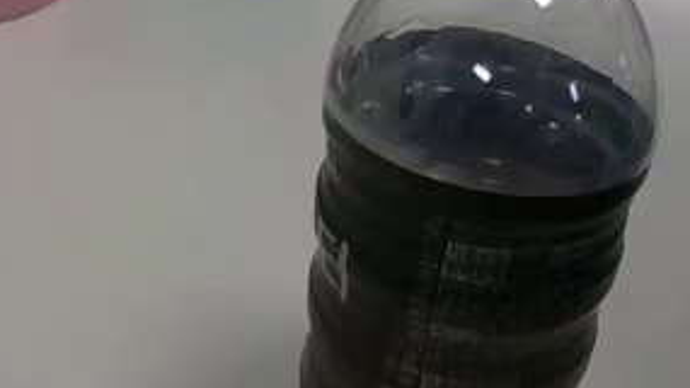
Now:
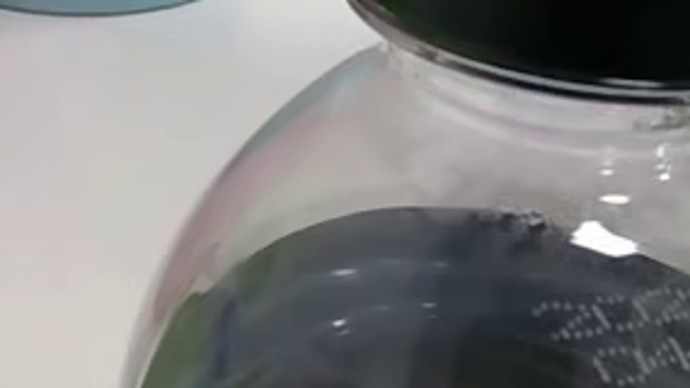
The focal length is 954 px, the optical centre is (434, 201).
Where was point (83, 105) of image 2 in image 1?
[199, 22]
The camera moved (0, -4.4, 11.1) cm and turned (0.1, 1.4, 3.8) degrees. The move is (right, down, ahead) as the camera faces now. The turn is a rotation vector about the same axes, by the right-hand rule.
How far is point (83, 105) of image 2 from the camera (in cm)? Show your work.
Same point in image 1: (199, 22)
Lens distortion: small
Corrected for the turn = (199, 22) rotated by (-0.1, -1.4, -3.8) degrees = (163, 39)
Disparity in x = 163 - 83 = 80 px
Pixels from centre = 163 - 434 = -271 px
Depth = (focal length * move right - pixels from centre * move ahead) / disparity = (954 * 0 - (-271) * 11.1) / 80 = (0 - (-3008.1)) / 80 = 3008.1 / 80 = 37.6 cm
